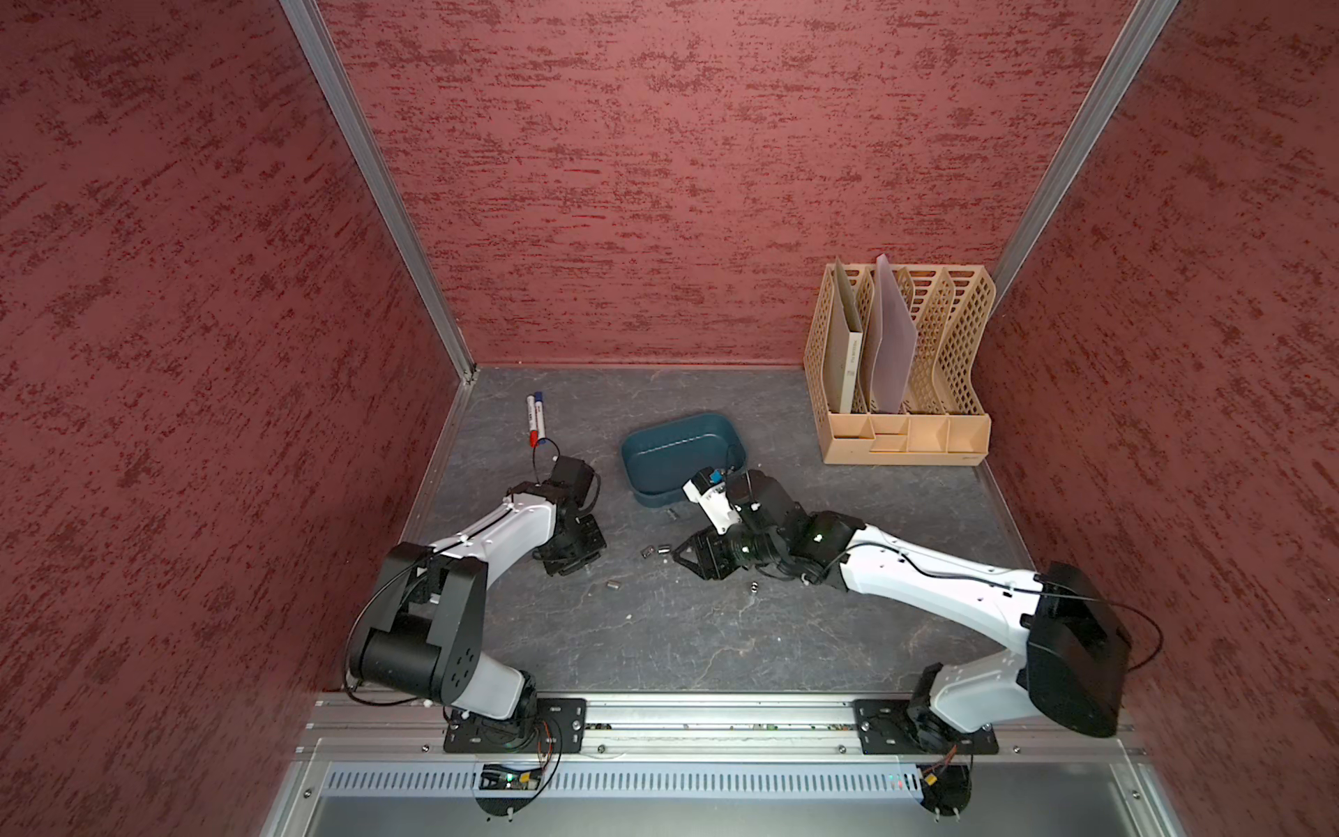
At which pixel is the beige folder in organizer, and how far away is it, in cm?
(845, 332), 87.9 cm
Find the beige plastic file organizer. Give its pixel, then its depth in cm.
(947, 423), 101.8 cm
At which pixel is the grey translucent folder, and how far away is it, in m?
(890, 356), 1.050 m
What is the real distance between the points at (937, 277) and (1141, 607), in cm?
66.8
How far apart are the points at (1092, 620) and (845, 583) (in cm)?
22.0
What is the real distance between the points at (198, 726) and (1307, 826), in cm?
124.4
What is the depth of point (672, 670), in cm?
80.7
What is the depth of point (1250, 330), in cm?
60.4
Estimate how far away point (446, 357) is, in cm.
120.0
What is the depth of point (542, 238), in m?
1.00
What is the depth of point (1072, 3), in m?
0.72
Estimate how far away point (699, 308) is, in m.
1.13
